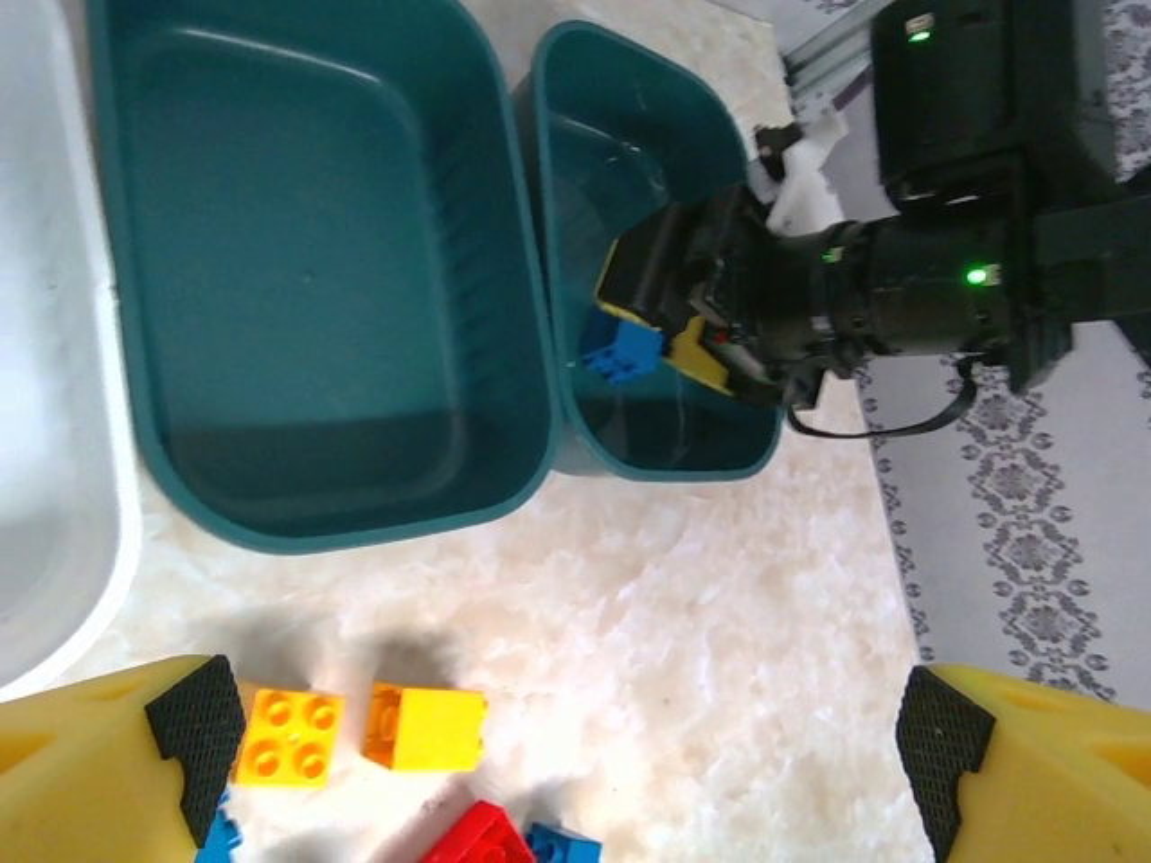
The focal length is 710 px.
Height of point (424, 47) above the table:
0.043 m.
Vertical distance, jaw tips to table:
0.229 m.
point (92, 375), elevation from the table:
0.060 m.
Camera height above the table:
0.308 m.
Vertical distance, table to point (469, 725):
0.032 m.
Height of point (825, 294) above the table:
0.162 m.
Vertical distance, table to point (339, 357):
0.000 m.
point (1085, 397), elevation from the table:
0.136 m.
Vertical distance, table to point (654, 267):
0.095 m.
